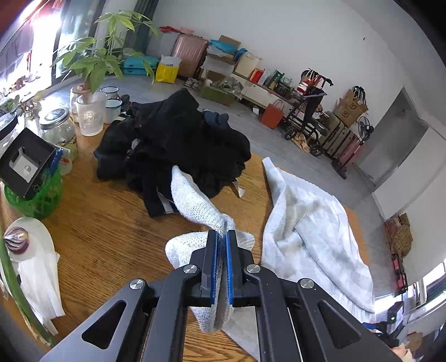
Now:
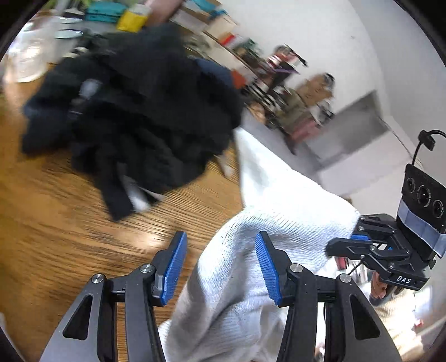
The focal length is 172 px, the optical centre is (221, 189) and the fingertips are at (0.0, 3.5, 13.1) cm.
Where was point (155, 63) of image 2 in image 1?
[169, 127]
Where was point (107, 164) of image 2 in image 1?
[148, 187]
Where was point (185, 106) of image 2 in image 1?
[196, 150]
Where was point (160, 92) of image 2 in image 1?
[177, 143]
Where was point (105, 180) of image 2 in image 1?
[147, 195]
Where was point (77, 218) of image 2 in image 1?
[129, 213]
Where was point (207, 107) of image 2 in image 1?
[214, 148]
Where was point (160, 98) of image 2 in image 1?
[176, 148]
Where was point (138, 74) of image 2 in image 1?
[158, 136]
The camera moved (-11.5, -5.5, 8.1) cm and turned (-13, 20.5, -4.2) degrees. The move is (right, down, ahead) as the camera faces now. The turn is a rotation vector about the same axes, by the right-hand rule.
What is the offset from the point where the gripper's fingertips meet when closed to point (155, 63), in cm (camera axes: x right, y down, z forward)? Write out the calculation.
Match in image 1: (169, 127)
Lens distortion: too large to triangulate
Depth ≈ 14.4 cm
Right of the camera ≈ -7.4 cm
Down from the camera ≈ -14.1 cm
Offset = (right, down, depth) − fingertips = (-7.4, -14.1, 14.4) − (0.0, 3.5, 13.1) = (-7.4, -17.6, 1.3) cm
If I closed now, would that point be between the fingertips? no
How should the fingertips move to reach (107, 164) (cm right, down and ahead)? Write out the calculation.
Match in image 1: (148, 187)
Lens distortion: too large to triangulate
Depth ≈ 15.3 cm
Right of the camera ≈ -12.1 cm
Down from the camera ≈ -2.6 cm
Offset = (right, down, depth) − fingertips = (-12.1, -2.6, 15.3) − (0.0, 3.5, 13.1) = (-12.1, -6.1, 2.2) cm
If I closed now, would that point be between the fingertips? no
